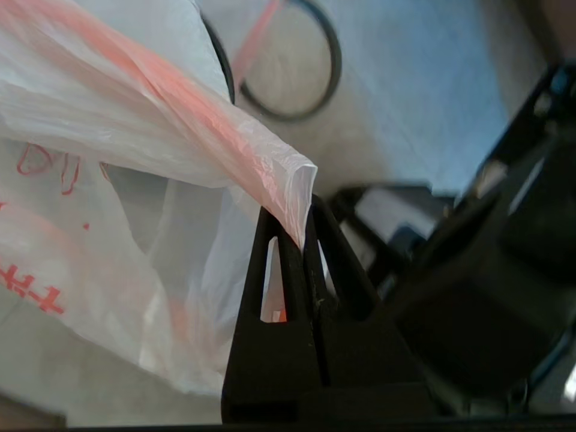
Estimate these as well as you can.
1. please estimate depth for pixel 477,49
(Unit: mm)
Around 1063 mm
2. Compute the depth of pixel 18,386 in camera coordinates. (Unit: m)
Around 0.618 m
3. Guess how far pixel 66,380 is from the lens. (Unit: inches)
Around 25.7 in
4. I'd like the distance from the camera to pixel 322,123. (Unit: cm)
Around 87.8 cm
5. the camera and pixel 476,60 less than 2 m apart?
Yes
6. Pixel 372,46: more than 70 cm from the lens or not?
Yes
